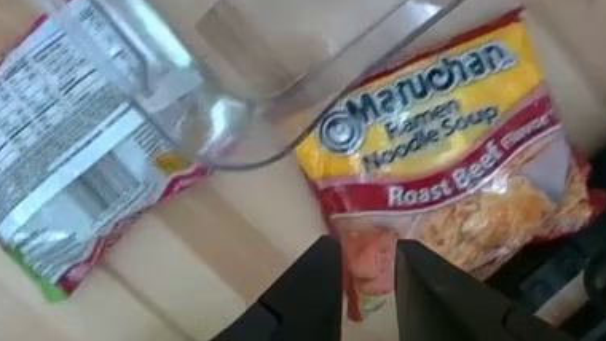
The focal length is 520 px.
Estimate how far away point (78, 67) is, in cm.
23.2
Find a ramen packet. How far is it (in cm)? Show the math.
Position in the image: (440, 161)
Opposite edges: (328, 221), (558, 118)
Size in the image = √((558 - 328)² + (221 - 118)²) = 252 px
True size ≈ 12.1 cm
Depth = focal length × true size / size in the image = 520 × 12.1 / 252 = 25.0 cm
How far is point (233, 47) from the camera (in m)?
0.269
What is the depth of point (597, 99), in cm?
28.4
